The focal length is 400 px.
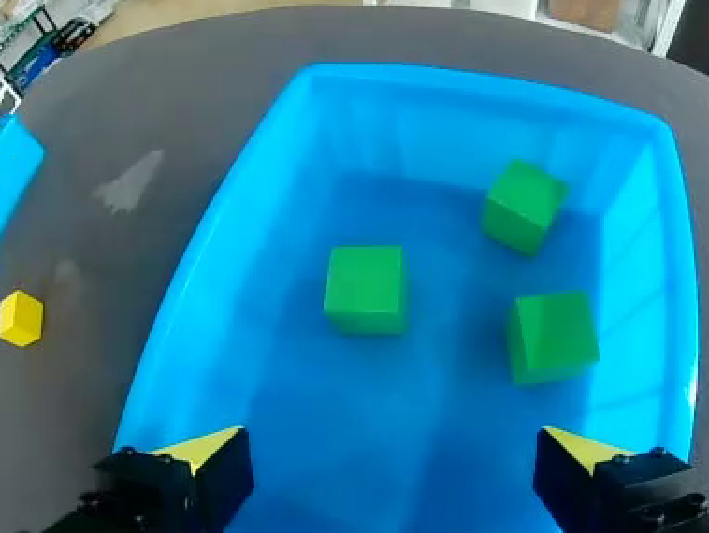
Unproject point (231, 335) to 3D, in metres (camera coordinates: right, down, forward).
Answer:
(-0.053, 0.029, 0.163)

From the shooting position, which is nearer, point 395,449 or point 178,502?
point 178,502

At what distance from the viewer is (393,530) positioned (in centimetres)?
13.7

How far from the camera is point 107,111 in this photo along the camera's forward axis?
0.362m

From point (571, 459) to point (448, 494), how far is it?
3.16 inches

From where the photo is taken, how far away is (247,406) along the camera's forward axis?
0.171 m

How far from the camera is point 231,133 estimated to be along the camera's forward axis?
0.900 feet

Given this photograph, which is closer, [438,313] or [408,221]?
[438,313]

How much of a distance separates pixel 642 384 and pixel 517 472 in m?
0.065

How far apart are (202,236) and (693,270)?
17.5cm

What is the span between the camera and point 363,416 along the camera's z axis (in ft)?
0.530

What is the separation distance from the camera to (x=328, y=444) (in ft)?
0.522

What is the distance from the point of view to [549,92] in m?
0.137

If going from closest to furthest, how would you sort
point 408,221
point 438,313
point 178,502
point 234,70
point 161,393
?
1. point 178,502
2. point 161,393
3. point 438,313
4. point 408,221
5. point 234,70

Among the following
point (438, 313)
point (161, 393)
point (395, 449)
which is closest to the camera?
point (161, 393)

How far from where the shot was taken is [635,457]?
64mm

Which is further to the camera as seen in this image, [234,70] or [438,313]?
[234,70]

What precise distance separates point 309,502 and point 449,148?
174 mm

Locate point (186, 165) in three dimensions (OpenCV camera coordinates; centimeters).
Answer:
(-12.7, -7.6, 27.1)

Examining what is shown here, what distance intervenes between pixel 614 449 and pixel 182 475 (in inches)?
3.94

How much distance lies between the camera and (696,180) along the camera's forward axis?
0.181 metres

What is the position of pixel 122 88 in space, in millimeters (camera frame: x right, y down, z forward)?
(-281, -212, 377)
